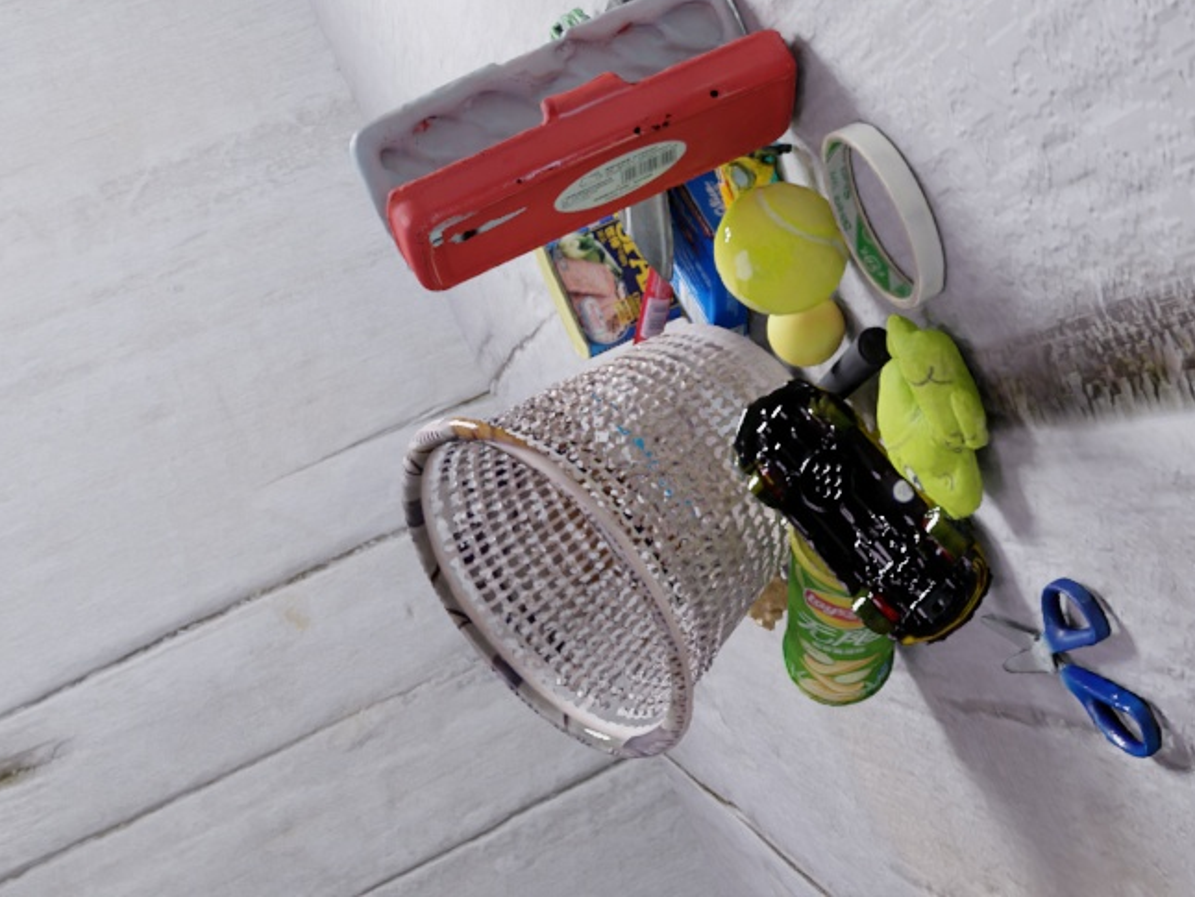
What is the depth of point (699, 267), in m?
1.03
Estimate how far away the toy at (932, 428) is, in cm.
77.5
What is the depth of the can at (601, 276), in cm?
121.6
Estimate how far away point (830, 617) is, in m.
0.95
